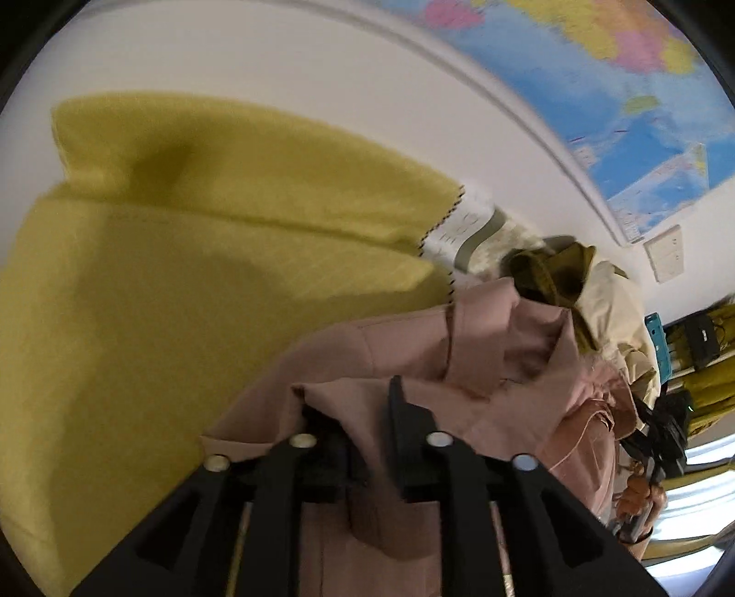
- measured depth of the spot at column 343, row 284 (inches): 8.0
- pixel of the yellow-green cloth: column 183, row 275
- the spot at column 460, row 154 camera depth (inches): 8.5
